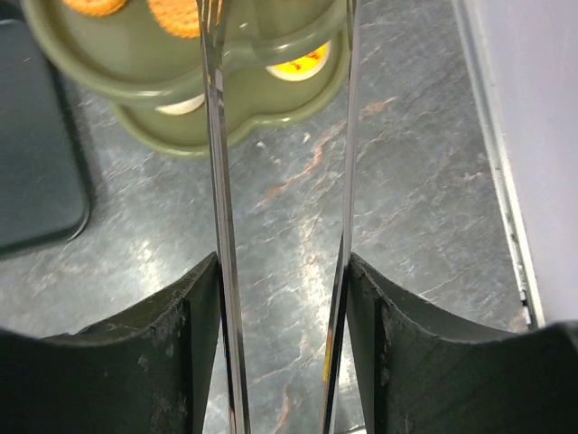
1. Given the fingertips' 10cm straight-line range, does the orange biscuit at pixel (177, 15) lie in range? Yes or no?
No
2. In this image, should the gripper shift left or right to narrow the gap between itself and the tray at pixel (121, 54)?
Left
